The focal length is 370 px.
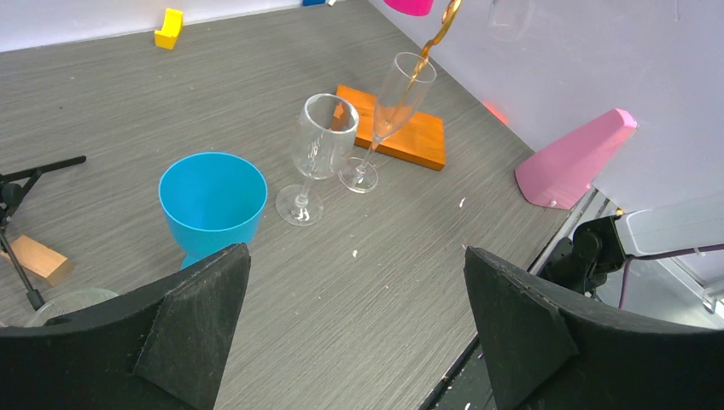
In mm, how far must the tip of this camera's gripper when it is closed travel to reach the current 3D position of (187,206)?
258

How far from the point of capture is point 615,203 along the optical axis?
0.785 m

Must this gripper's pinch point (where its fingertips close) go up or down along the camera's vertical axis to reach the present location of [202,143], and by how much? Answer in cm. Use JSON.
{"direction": "up", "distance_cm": 10.9}

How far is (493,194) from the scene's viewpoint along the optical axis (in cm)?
68.0

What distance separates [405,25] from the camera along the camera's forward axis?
905mm

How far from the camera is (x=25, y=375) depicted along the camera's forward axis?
0.172 feet

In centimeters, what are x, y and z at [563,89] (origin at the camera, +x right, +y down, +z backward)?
(41.2, -23.9, -74.7)

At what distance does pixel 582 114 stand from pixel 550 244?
293 mm

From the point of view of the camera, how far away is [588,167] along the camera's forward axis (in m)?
0.627

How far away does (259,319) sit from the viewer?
1.384ft

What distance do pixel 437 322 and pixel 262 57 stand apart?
0.544 meters

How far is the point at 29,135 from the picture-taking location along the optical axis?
0.449 metres

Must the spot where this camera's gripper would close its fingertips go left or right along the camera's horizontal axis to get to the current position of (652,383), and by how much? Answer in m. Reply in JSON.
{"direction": "right", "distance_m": 0.048}

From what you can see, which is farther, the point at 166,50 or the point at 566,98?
the point at 566,98

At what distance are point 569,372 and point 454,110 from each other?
0.768 metres

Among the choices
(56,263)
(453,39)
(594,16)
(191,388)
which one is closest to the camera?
(191,388)

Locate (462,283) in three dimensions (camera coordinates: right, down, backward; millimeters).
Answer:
(148, 114, -544)

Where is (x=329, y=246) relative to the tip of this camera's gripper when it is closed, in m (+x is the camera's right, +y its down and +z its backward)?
(-0.041, 0.037, -0.356)

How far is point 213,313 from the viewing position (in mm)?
113

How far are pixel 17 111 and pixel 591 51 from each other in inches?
35.90

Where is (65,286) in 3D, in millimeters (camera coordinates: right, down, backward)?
(-306, 83, -376)

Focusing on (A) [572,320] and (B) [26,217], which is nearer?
(A) [572,320]

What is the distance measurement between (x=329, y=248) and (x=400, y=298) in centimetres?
11.7

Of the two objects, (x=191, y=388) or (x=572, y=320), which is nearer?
(x=572, y=320)

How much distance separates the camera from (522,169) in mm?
716

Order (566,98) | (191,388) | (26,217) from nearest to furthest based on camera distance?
(191,388) < (26,217) < (566,98)

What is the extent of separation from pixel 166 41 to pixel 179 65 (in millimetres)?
47
